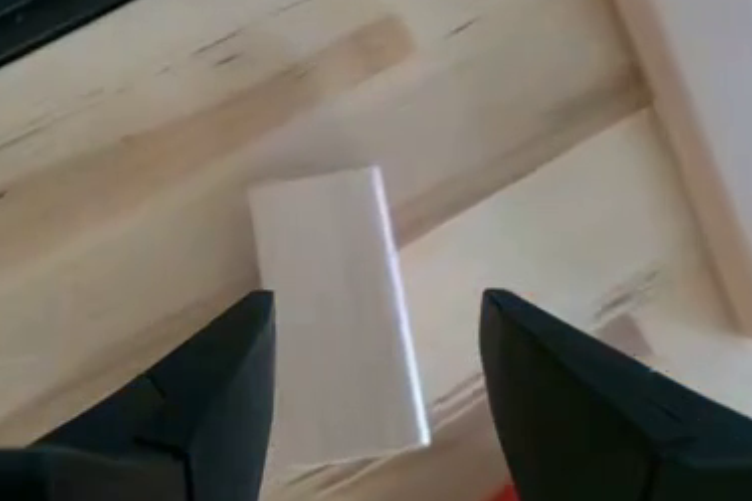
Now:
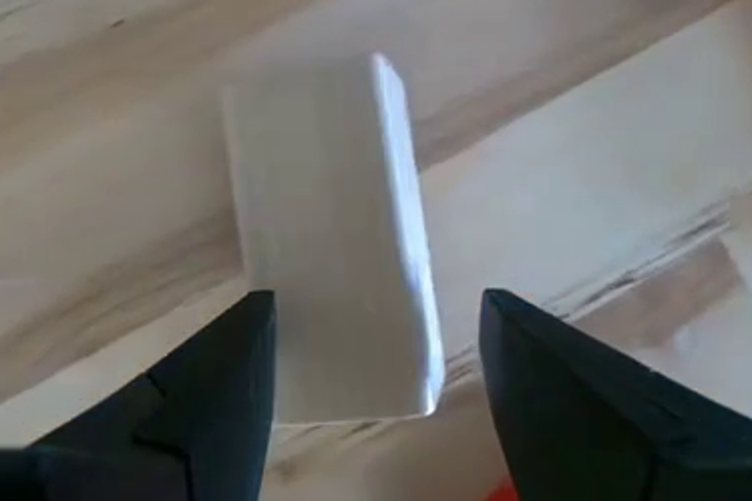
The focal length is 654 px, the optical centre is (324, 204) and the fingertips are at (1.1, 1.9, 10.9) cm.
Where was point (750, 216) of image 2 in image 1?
[653, 295]
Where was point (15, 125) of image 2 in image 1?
[40, 223]
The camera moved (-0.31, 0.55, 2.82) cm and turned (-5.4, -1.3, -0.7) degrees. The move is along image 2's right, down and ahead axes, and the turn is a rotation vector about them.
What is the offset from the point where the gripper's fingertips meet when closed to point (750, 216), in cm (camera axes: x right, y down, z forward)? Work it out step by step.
Match in image 1: (653, 295)
Lens distortion: small
Corrected for the turn = (653, 295) rotated by (5.4, 1.3, 0.7) degrees = (668, 238)
Shift in x = 668 − 750 = -82 px
Pixels from centre = 668 − 324 = 344 px
Depth = (focal length × move right − pixels from centre × move ahead) / shift = (654 × (-0.31) − 344 × 2.82) / (-82) = (-202.74 − 970.08) / (-82) = -1172.82 / (-82) = 14.3 cm
Right of the camera = (x − centre x) × depth / focal length = (750 − 324) × 14.3 / 654 = 9.3 cm
Down from the camera = (y − centre y) × depth / focal length = (216 − 204) × 14.3 / 654 = 0.3 cm
From the fingertips = (right, down, depth) − fingertips = (9.3, 0.3, 14.3) − (1.1, 1.9, 10.9) = (8.2, -1.6, 3.4) cm
Between the fingers? no
